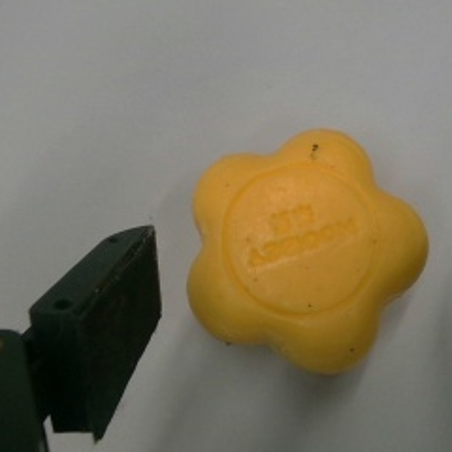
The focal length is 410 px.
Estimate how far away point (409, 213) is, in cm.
10.2
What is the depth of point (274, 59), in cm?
15.1
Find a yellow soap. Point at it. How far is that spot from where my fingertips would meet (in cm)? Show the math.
Where the fingertips would meet: at (304, 249), depth: about 11.2 cm
Yellow soap: at (313, 253), depth: about 9.9 cm
Ahead = object depth - fingertip depth = 9.9 - 11.2 = -1.3 cm
Right of the fingertips: about 0.1 cm
Down from the fingertips: about 0.0 cm
Total distance = sqrt(ahead^2 + right^2 + down^2) = sqrt((-1.3)^2 + 0.1^2 + 0.0^2) = 1.3 cm
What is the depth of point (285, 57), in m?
0.151
